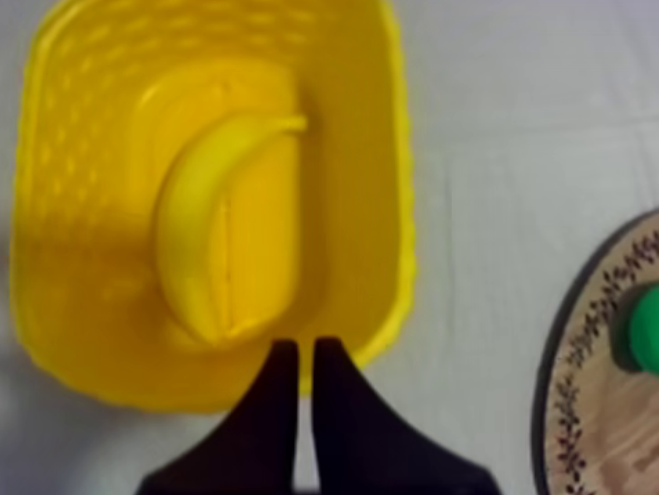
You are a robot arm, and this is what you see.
does the yellow basket at [75, 198] sit further than 60 centimetres away from the lens
Answer yes or no.
No
Could you work out the distance between the yellow basket at [75, 198] and the banana at [188, 220] in centimeters? Tell me briefly.
6.9 centimetres
please estimate depth for pixel [495, 246]
Use centimeters. Tell me briefly.
Roughly 35.6 centimetres.
How far is the banana at [188, 220] from where the picture was taken in centimeters? Tell me briefly.
Roughly 30.8 centimetres from the viewpoint.
Which is farther away in this picture, pixel [398, 382] or pixel [384, 329]? Answer in a sentence.
Pixel [398, 382], it's more distant.
